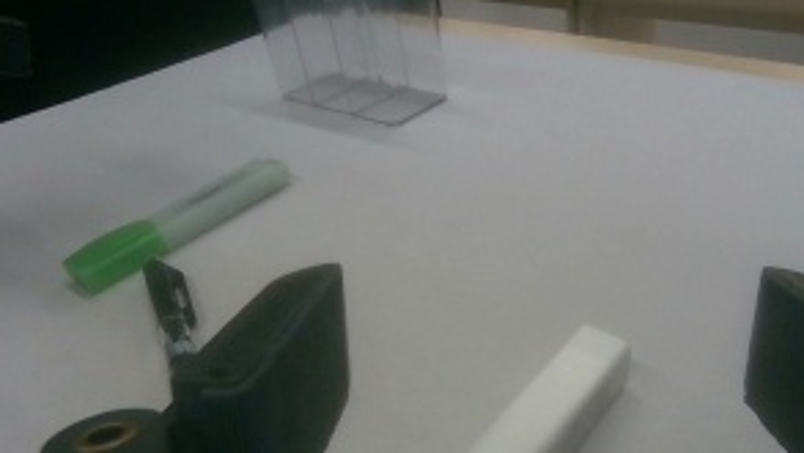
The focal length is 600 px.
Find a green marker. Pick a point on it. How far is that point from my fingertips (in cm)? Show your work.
Where the fingertips would meet: pixel (540, 295), depth ≈ 11.2 cm
Green marker: pixel (111, 256), depth ≈ 28.3 cm
Ahead = object depth - fingertip depth = 28.3 - 11.2 = 17.1 cm
Right of the fingertips ≈ -19.1 cm
Down from the fingertips ≈ -0.9 cm
Total distance = √(ahead² + right² + down²) = √(17.1² + (-19.1)² + (-0.9)²) = 25.7 cm
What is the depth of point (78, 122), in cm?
45.3
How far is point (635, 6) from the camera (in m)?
1.749
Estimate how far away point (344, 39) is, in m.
0.389
